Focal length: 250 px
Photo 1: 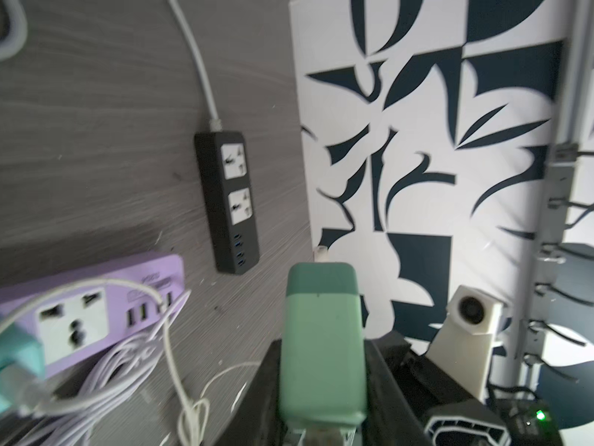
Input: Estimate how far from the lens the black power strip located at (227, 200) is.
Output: 28.9 cm
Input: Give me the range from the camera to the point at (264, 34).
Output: 38.7 cm
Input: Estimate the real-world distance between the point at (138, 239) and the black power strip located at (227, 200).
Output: 9.0 cm
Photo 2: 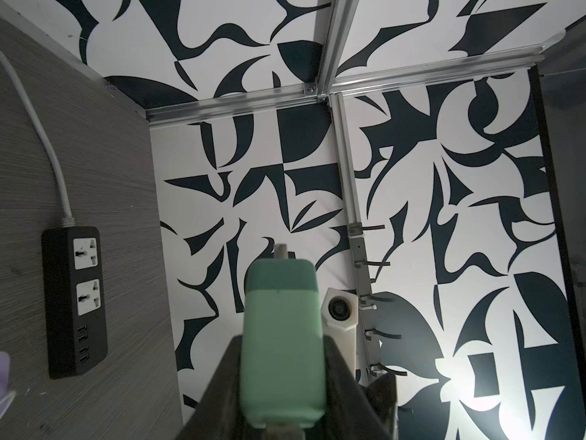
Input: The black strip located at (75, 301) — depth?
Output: 27.1 cm
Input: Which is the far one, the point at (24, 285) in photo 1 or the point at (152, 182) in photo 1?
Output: The point at (152, 182) in photo 1
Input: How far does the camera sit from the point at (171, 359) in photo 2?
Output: 53.2 cm
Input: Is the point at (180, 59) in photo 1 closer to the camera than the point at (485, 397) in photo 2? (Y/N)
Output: Y
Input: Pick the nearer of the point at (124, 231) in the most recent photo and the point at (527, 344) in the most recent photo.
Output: The point at (124, 231) in the most recent photo
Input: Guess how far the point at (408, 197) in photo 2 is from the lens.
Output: 63.0 cm
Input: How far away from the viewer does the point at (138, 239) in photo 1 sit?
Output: 23.4 cm
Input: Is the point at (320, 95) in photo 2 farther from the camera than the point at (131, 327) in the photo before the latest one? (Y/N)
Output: Y
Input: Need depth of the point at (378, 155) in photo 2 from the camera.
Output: 62.7 cm
